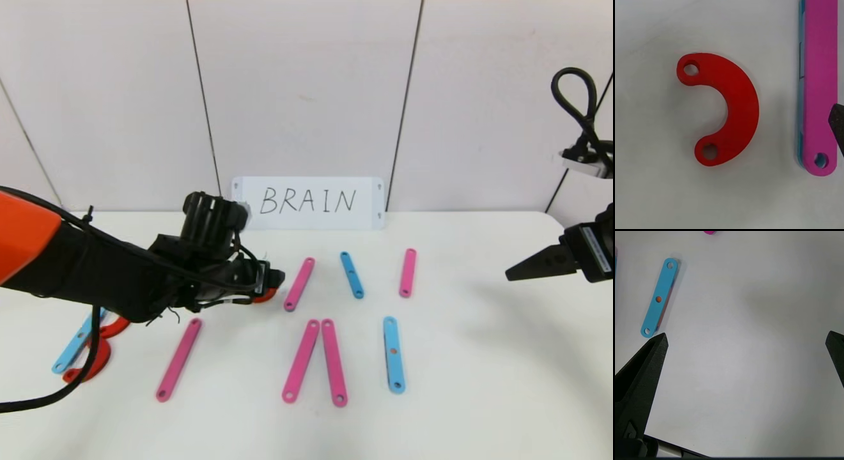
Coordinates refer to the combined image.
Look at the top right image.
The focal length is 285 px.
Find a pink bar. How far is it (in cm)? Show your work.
Pixel: (820, 75)
Edges: (804, 72), (837, 72)
Apparent size = 837 - 804 = 33 px
Real size ~ 2.1 cm
Depth = focal length * real size / apparent size = 285 * 2.1 / 33 = 18.1 cm
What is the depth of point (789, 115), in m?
0.181
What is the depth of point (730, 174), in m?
0.173
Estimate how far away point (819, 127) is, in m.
0.173
